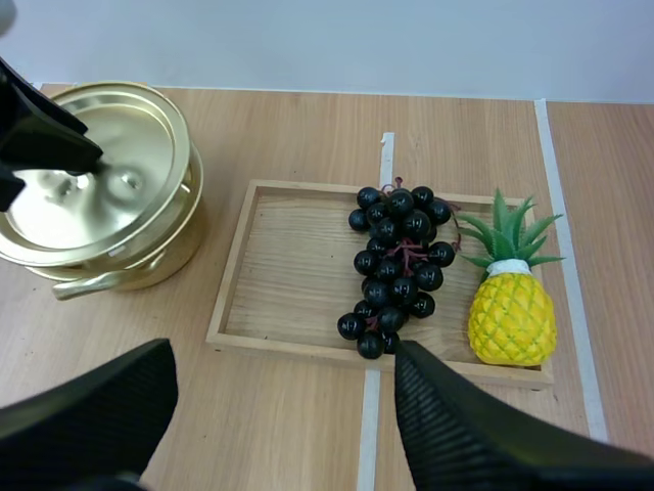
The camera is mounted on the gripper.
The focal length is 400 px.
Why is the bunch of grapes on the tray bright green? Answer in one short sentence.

The grapes aren't green; they are black.

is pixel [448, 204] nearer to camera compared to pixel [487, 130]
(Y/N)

Y

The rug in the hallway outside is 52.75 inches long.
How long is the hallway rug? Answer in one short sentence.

The hallway rug is 52.75 inches long.

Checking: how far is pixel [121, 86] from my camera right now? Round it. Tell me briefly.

The distance between the lens and pixel [121, 86] is 34cm.

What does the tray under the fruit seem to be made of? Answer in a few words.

Light-coloured wood

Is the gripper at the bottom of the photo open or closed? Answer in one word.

Open

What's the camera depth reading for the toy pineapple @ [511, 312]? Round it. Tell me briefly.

From where the picture was taken, the toy pineapple @ [511, 312] is about 27cm away.

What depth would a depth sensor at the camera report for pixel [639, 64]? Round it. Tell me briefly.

Seen from the camera, pixel [639, 64] lies at a depth of 39cm.

